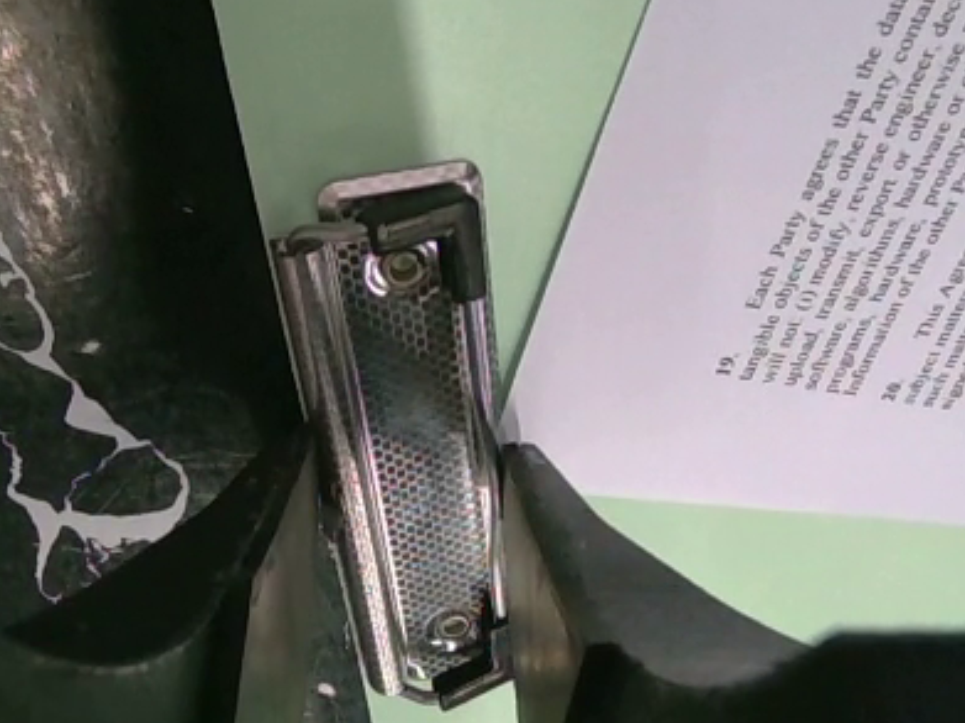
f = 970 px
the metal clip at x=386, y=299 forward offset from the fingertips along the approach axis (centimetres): 0.6
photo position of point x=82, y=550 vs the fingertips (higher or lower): lower
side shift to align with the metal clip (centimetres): 0.4 to the left
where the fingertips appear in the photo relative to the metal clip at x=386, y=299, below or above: below
